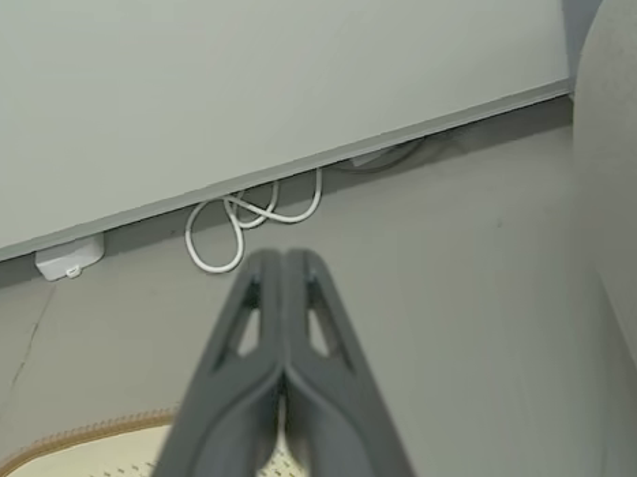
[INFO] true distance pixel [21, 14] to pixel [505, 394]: 0.612m
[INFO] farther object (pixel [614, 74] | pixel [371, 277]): Pixel [371, 277]
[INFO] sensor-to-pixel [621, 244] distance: 0.418m
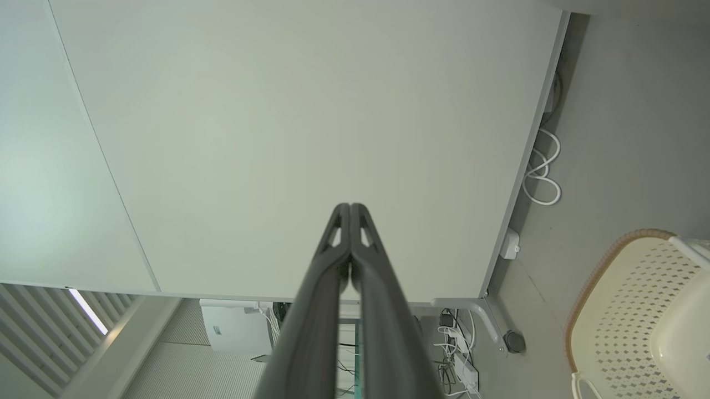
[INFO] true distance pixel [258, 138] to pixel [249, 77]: 0.146m
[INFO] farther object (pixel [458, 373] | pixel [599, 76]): Pixel [458, 373]
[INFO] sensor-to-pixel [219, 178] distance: 0.754m
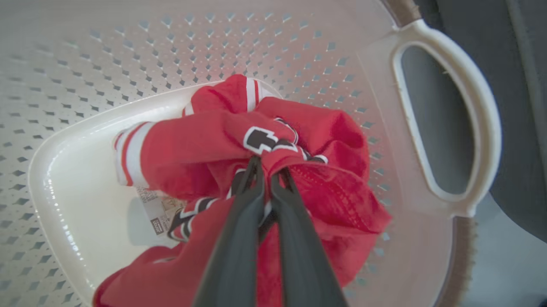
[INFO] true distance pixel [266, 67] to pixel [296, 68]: 0.031m
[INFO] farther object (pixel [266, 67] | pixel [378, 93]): Pixel [266, 67]
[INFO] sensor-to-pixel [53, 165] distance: 0.184m
